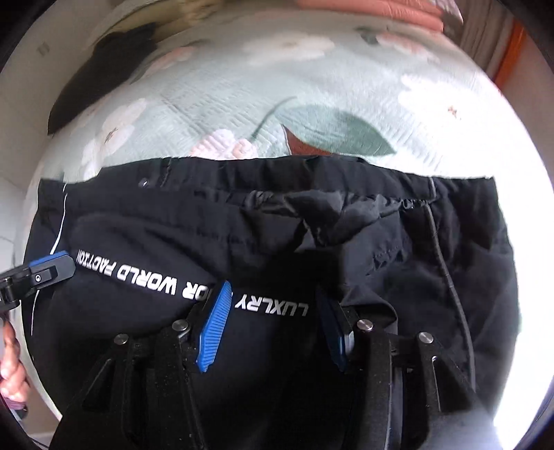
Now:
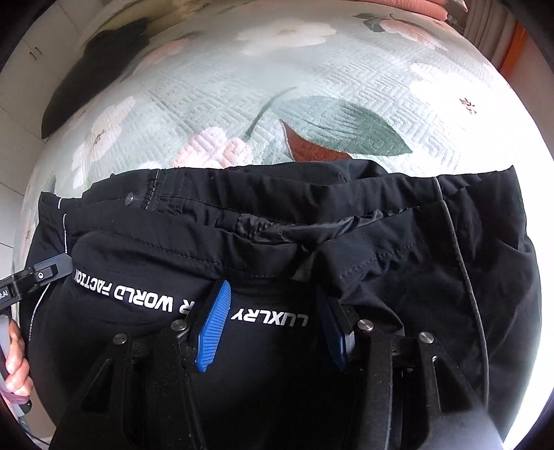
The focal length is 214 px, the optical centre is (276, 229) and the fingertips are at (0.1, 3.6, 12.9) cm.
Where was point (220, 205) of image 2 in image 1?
[228, 187]
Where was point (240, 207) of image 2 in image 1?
[247, 187]
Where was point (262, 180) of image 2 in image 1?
[267, 163]
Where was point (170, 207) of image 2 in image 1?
[182, 190]
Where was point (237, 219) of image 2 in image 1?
[244, 197]
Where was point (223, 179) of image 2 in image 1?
[232, 165]
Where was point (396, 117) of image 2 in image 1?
[384, 123]
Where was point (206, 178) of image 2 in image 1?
[216, 166]
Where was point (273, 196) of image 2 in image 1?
[276, 175]
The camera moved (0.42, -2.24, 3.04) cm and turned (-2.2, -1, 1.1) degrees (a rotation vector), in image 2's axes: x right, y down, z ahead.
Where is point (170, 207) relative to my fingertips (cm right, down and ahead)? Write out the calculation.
Same point in image 1: (182, 190)
Lens distortion: small
Corrected for the turn = (182, 190) rotated by (2.2, 1, -1.1) degrees = (185, 184)
Disparity in y = 184 - 207 = -23 px
Pixels from centre = 184 - 229 = -45 px
Depth = (focal length * move down - pixels from centre * move ahead) / disparity = (214 * (-2.24) - (-45) * 3.04) / (-23) = (-479.36 - (-136.8)) / (-23) = -342.56 / (-23) = 14.9 cm
Right of the camera: about -8.2 cm
Down from the camera: about -1.7 cm
From the fingertips = (right, down, depth) - fingertips = (-8.2, -1.7, 14.9) - (0.1, 3.6, 12.9) = (-8.3, -5.3, 2.0) cm
If I closed now, would that point be between the fingertips? no
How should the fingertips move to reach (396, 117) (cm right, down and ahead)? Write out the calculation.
Same point in image 1: (384, 123)
Lens distortion: too large to triangulate
Estimated depth: about 20.0 cm
Right of the camera: about 14.4 cm
Down from the camera: about -13.4 cm
From the fingertips = (right, down, depth) - fingertips = (14.4, -13.4, 20.0) - (0.1, 3.6, 12.9) = (14.3, -17.0, 7.1) cm
If I closed now, would that point be between the fingertips? no
